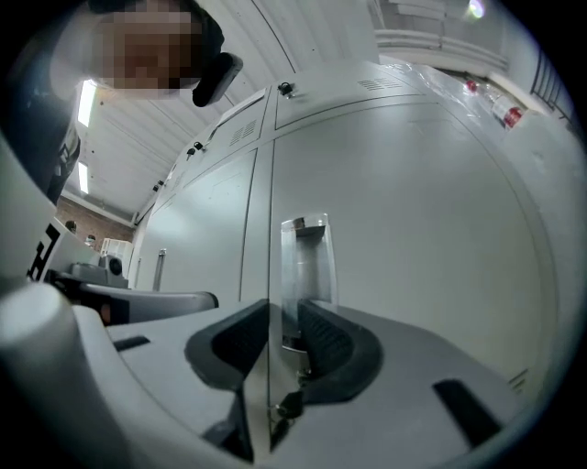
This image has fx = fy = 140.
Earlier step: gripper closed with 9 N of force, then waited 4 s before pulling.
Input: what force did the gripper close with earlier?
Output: The gripper closed with 9 N.
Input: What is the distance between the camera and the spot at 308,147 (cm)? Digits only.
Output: 14.8
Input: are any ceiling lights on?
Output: yes, they're lit
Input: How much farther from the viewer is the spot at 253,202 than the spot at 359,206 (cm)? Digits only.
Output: 5.4
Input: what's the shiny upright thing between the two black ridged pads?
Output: It's a handle on the front of the pale cabinet.
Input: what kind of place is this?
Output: indoor workshop or industrial-style room
